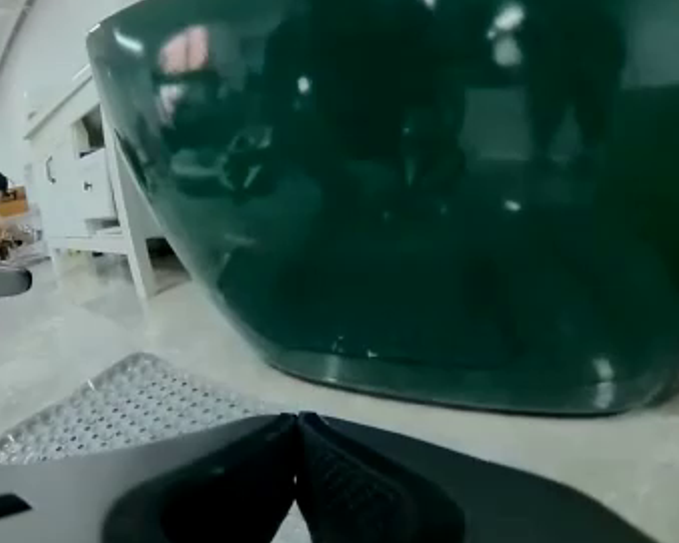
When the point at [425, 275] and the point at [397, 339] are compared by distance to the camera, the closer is the point at [425, 275].
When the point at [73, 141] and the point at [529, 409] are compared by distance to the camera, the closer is the point at [529, 409].
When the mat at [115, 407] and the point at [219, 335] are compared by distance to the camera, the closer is the mat at [115, 407].
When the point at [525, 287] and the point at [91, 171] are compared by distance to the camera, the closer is the point at [525, 287].
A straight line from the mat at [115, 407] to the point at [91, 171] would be 84 cm long.
